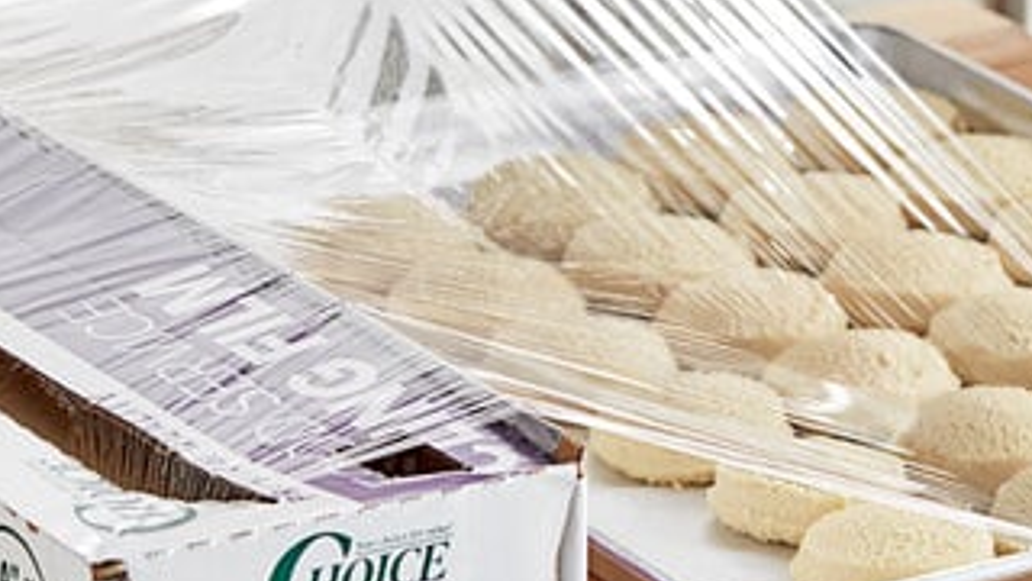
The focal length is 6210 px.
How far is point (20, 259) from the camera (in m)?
1.746
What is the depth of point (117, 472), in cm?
167.1
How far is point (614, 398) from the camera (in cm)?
193.0
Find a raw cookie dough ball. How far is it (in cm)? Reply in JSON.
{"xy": [882, 550], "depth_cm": 187.7}
